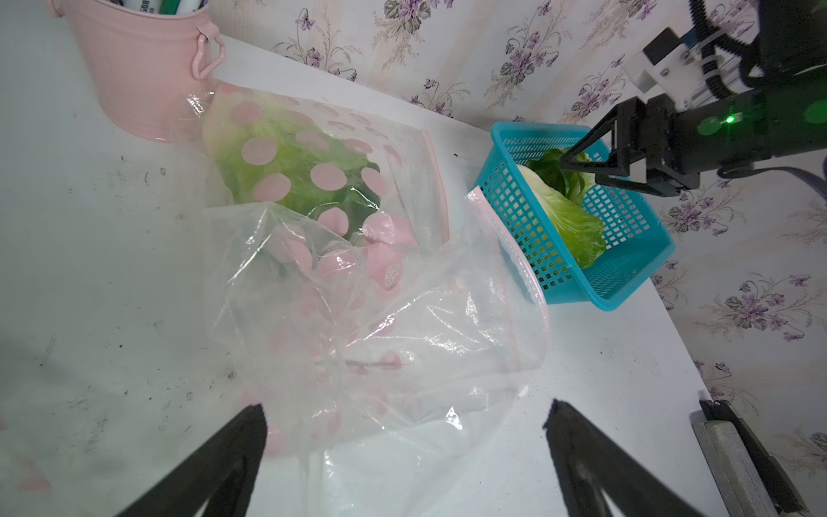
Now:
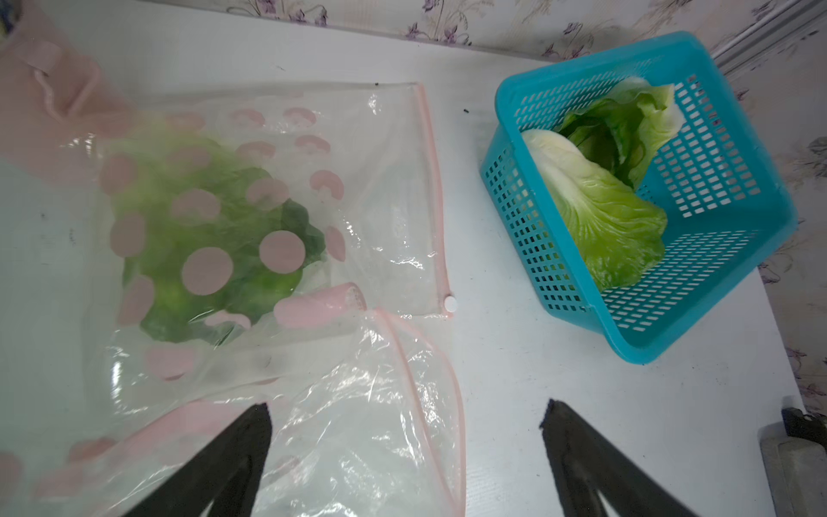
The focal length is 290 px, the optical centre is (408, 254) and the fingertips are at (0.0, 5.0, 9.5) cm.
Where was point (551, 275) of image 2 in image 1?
[541, 258]
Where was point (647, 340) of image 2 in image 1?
[608, 297]
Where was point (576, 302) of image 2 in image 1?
[562, 273]
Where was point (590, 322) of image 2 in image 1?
[571, 290]
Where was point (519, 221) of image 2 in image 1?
[513, 217]
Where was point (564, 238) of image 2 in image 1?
[549, 224]
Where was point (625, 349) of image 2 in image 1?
[597, 298]
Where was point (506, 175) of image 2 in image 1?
[497, 186]
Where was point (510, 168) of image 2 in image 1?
[502, 179]
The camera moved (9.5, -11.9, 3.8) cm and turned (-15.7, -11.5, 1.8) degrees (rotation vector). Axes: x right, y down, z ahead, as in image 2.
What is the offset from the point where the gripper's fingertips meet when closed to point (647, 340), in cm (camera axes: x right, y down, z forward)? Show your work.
Match in image 1: (608, 297)
Lens distortion: small
Corrected for the turn = (608, 297) rotated by (15.7, 11.5, -1.8) degrees = (709, 209)
Parallax in y = 209 - 340 = -131 px
Pixels from centre = 209 - 254 = -45 px
Depth = (focal length * move down - pixels from centre * move ahead) / parallax = (290 * (-11.9) - (-45) * 3.8) / (-131) = (-3451 - (-171)) / (-131) = -3280 / (-131) = 25.0 cm
Right of the camera: about 20.7 cm
Down from the camera: about 6.9 cm
Offset = (right, down, depth) - fingertips = (20.7, 6.9, 25.0) - (0.0, 5.0, 9.5) = (20.7, 1.9, 15.5) cm
Between the fingers? no
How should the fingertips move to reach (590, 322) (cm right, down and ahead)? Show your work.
Match in image 1: (571, 290)
Lens distortion: small
Corrected for the turn = (571, 290) rotated by (15.7, 11.5, -1.8) degrees = (660, 202)
Parallax in y = 202 - 322 = -120 px
Pixels from centre = 202 - 254 = -52 px
Depth = (focal length * move down - pixels from centre * move ahead) / parallax = (290 * (-11.9) - (-52) * 3.8) / (-120) = (-3451 - (-197.6)) / (-120) = -3253.4 / (-120) = 27.1 cm
Right of the camera: about 17.0 cm
Down from the camera: about 6.0 cm
Offset = (right, down, depth) - fingertips = (17.0, 6.0, 27.1) - (0.0, 5.0, 9.5) = (17.0, 1.0, 17.6) cm
Between the fingers? no
